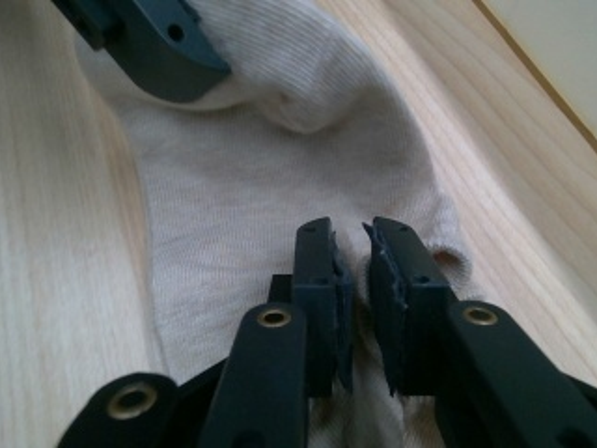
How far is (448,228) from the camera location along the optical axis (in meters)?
0.105

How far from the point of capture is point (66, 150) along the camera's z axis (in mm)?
131

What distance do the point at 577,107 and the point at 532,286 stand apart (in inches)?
2.87

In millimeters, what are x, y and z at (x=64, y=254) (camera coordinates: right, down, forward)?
(-65, 9, 116)

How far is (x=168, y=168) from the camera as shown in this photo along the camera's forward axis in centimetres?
11.0

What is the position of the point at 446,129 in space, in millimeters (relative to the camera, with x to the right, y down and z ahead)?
(53, -34, 143)

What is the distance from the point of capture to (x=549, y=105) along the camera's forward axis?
0.151 metres

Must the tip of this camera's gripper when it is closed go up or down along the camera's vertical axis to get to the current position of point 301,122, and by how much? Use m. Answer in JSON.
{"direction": "up", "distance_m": 0.027}

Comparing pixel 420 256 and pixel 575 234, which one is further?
pixel 575 234

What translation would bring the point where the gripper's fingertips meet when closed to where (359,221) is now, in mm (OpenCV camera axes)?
(2, -7, -8)

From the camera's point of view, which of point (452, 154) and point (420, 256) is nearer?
point (420, 256)

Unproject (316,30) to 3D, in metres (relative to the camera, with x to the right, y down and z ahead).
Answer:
(0.003, -0.034, 0.072)

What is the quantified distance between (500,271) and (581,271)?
2.6 centimetres

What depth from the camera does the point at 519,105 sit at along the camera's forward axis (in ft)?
0.494

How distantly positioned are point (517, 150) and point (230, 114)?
0.103 meters

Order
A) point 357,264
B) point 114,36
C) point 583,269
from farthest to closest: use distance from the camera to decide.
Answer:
point 583,269, point 357,264, point 114,36

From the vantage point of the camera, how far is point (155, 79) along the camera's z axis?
71 mm

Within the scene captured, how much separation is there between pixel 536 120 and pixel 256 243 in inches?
4.65

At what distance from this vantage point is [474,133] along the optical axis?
0.143m

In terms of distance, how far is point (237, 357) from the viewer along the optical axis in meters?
0.055

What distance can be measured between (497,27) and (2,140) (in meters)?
0.190

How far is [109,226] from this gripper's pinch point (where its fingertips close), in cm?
7.0

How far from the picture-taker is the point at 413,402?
8.3 centimetres

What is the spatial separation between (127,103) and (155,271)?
0.049 metres

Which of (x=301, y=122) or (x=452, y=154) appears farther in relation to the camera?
(x=452, y=154)

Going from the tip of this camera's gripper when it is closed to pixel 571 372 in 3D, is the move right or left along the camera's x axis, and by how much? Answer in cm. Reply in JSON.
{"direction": "right", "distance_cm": 6.1}

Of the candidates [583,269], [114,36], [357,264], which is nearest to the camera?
[114,36]
